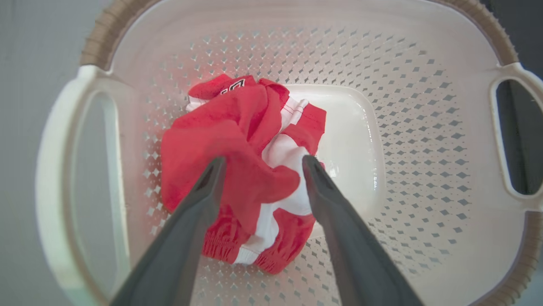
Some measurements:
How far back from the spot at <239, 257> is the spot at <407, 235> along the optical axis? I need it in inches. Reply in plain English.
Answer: About 2 inches further away.
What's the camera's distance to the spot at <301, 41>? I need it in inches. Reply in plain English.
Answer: About 7 inches from the camera.
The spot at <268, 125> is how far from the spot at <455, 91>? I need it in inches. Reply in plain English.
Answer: 7 inches
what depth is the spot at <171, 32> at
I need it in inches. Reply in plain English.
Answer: I'd say 5 inches.
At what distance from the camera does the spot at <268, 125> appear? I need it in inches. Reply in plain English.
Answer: Around 7 inches.
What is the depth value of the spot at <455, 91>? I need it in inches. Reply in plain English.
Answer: The spot at <455, 91> sits about 7 inches away.
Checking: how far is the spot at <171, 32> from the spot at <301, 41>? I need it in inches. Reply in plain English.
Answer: approx 4 inches
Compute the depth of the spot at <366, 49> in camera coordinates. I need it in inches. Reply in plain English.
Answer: Roughly 8 inches.
